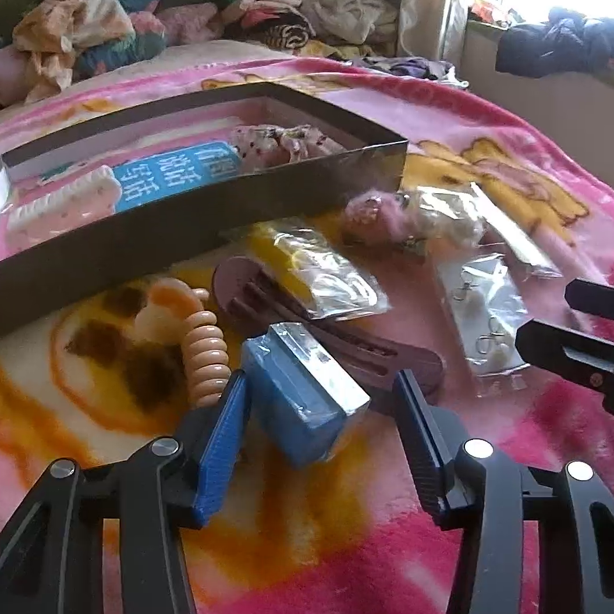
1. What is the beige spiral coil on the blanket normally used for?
It looks like a coiled hair tie, which is used to hold hair in a ponytail.
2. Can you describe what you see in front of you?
I see a bed covered with a colourful patterned blanket, with small accessories and clear plastic packets scattered on it. A shallow open box holding a few items sits behind them, and clothes or fabrics are piled at the back. My gripper jaws are on either side of a small blue box-like object.
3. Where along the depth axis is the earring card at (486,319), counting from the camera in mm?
about 154 mm
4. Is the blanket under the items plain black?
No, it's mostly pink with a colourful pattern.
